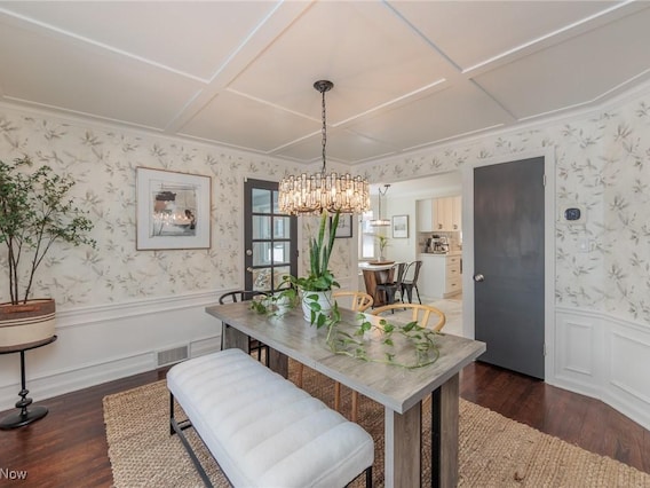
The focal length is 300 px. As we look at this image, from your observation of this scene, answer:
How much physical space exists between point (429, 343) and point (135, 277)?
9.18ft

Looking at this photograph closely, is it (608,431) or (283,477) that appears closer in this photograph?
(283,477)

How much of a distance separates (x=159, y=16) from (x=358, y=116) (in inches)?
62.8

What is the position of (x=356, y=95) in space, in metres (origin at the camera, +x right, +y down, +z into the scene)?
(0.23, -1.09, 2.22)

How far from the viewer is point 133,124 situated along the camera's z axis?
280cm

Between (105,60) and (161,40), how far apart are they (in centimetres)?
45

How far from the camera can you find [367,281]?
5.81m

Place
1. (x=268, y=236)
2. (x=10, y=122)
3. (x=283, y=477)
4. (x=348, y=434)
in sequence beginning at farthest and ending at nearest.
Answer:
(x=268, y=236)
(x=10, y=122)
(x=348, y=434)
(x=283, y=477)

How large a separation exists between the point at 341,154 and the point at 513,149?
190cm

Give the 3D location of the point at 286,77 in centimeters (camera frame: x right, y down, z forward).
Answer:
(-25, -108, 195)

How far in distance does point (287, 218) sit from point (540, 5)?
3.15 metres

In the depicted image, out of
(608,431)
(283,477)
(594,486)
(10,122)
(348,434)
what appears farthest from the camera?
(10,122)

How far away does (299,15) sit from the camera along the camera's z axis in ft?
4.65

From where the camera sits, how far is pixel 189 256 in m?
3.30

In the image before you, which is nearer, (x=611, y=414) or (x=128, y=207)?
(x=611, y=414)

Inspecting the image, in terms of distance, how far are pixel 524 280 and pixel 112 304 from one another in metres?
3.90

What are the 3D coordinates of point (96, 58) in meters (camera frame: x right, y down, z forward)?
(-1.33, -1.07, 1.77)

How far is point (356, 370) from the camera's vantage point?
131cm

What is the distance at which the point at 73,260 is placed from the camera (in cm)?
267

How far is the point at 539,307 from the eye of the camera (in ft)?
9.03

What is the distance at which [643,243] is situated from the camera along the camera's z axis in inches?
83.0

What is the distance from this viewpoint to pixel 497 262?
9.87 feet

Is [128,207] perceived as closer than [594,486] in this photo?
No
